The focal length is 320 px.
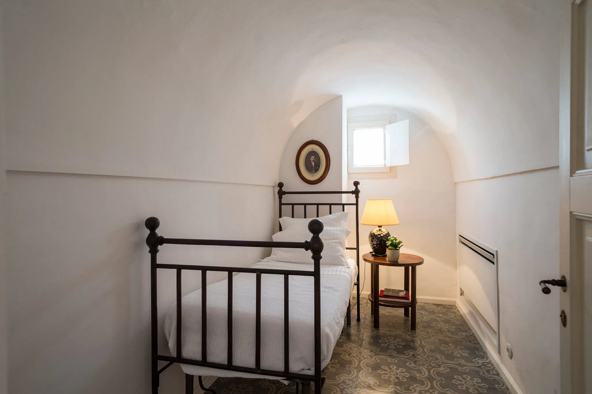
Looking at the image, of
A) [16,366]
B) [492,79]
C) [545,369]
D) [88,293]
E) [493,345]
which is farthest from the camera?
[493,345]

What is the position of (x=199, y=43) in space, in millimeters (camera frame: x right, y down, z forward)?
(-497, -794, 1646)

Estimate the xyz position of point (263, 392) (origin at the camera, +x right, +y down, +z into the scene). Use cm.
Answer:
(-21, 125, 203)

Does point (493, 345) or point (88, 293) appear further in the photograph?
point (493, 345)

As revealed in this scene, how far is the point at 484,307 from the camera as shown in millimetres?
2631

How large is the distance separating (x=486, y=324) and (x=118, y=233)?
9.16 ft

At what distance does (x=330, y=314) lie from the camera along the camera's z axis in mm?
1679

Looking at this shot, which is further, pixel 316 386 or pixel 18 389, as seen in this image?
pixel 316 386

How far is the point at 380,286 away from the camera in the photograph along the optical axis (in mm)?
3852

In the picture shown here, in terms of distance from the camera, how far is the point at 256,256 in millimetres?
2971

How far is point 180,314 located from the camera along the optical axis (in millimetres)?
1558

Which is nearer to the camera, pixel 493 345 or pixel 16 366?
pixel 16 366

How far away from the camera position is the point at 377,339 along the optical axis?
2783 millimetres

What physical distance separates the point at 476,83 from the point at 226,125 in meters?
1.70

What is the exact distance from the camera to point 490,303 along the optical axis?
2451 millimetres

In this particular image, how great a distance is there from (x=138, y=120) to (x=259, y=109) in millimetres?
1221

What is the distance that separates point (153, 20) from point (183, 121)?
57cm

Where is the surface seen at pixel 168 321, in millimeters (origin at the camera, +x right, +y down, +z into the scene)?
(-661, 642, 1646)

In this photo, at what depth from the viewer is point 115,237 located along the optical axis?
56.2 inches

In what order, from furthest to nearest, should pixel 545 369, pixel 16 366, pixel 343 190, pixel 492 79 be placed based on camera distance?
pixel 343 190
pixel 492 79
pixel 545 369
pixel 16 366

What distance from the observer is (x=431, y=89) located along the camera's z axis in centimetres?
281

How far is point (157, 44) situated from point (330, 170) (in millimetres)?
2273

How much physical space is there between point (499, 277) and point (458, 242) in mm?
1400
